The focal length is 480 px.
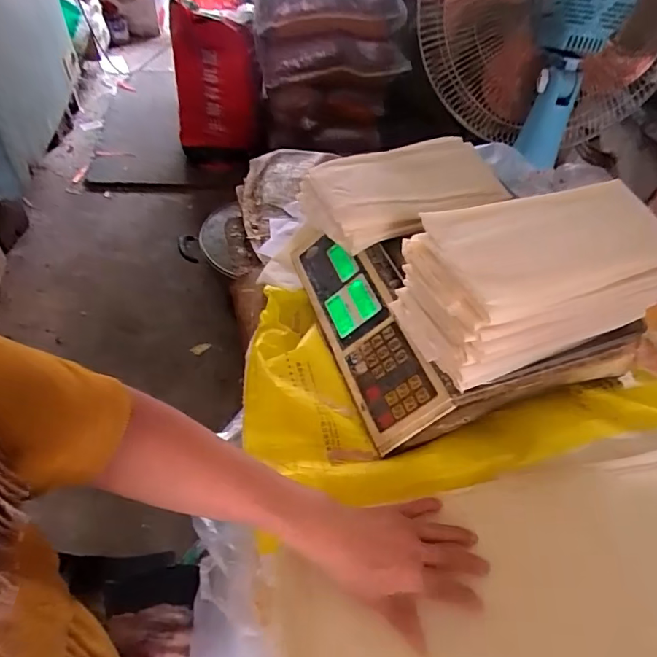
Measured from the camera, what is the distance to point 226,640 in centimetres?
42.4

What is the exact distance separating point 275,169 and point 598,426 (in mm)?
733

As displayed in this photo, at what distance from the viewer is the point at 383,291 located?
0.589 meters

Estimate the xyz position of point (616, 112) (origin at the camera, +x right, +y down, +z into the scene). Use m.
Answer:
(0.485, -0.363, 0.803)

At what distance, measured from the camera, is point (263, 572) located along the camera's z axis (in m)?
0.439

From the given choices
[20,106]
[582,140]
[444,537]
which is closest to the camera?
[444,537]

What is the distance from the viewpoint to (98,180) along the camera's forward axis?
1.652 m

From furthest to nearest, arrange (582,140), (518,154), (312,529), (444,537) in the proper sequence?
1. (582,140)
2. (518,154)
3. (444,537)
4. (312,529)

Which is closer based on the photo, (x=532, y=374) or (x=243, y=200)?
(x=532, y=374)

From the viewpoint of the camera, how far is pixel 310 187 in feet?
1.980

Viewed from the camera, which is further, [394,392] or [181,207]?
[181,207]

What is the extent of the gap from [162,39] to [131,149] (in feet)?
2.911

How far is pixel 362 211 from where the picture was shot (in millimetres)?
554

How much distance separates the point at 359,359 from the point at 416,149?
30.5cm

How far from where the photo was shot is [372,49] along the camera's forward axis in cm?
156.3

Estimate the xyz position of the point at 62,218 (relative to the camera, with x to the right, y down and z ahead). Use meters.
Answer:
(-0.848, -0.351, 1.564)

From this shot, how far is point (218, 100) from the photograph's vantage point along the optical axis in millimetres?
1601

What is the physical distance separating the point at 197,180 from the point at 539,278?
5.199 feet

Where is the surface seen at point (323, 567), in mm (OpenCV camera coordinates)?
(-4, 193, 386)

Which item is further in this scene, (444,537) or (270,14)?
(270,14)

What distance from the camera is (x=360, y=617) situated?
1.299 feet

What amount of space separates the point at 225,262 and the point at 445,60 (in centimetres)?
62.0

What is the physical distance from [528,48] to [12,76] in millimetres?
1379
